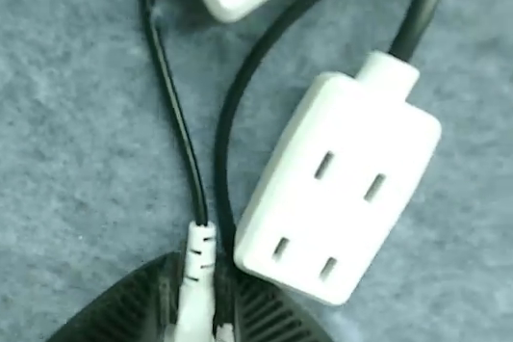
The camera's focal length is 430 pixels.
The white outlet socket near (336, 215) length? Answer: 5.4cm
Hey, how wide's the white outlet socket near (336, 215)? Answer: 3.1cm
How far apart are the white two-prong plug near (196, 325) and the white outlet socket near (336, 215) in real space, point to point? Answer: 4.8cm
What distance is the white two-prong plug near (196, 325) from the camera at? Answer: 11.5cm
